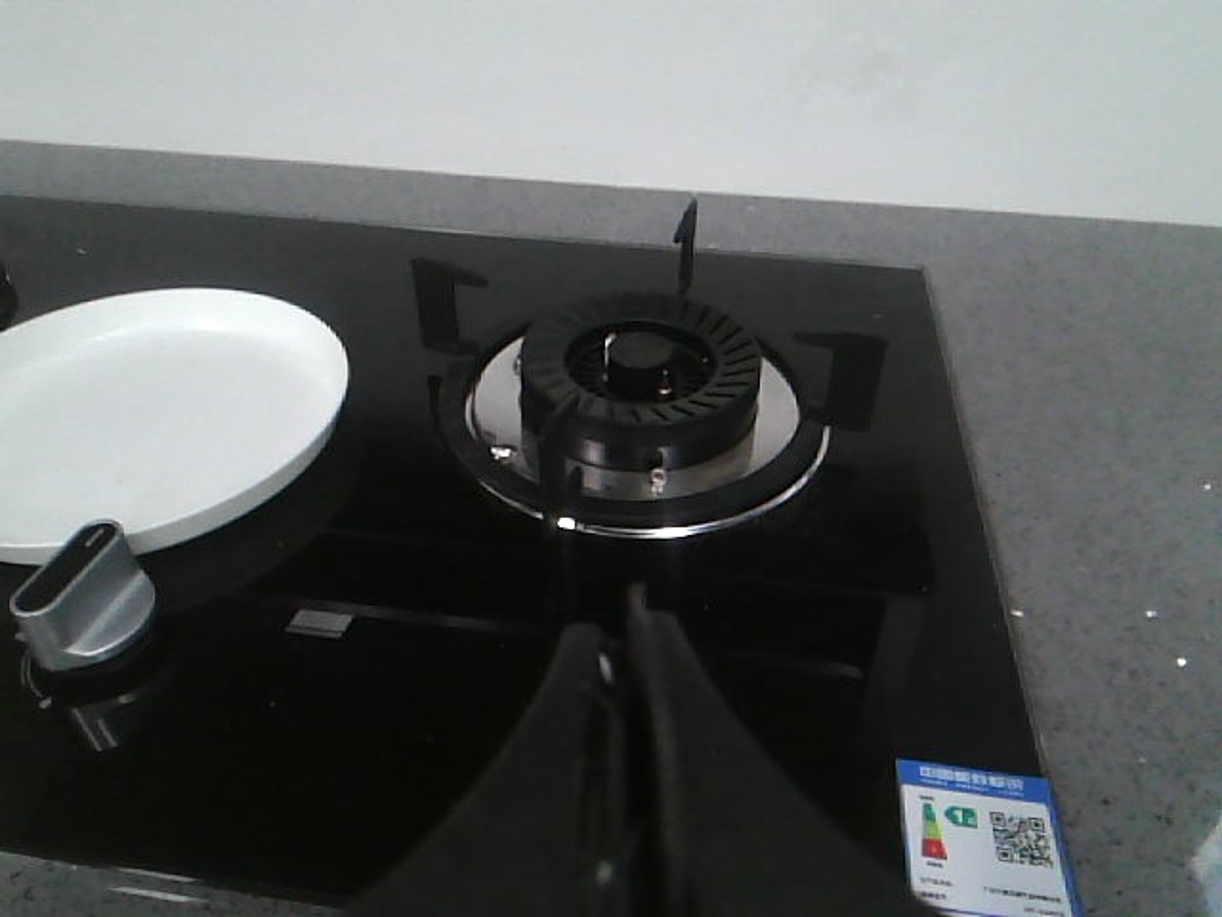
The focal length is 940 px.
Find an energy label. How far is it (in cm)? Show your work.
Position in the image: (984, 831)
Edges: (904, 837), (1058, 837)
Size in the image = 1058 − 904 = 154 px
Physical size ≈ 4.6 cm
Depth = focal length × physical size ÷ size in the image = 940 × 4.6 ÷ 154 = 28.1 cm
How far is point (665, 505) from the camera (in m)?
0.38
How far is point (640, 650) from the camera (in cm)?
10.3
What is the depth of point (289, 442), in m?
0.40
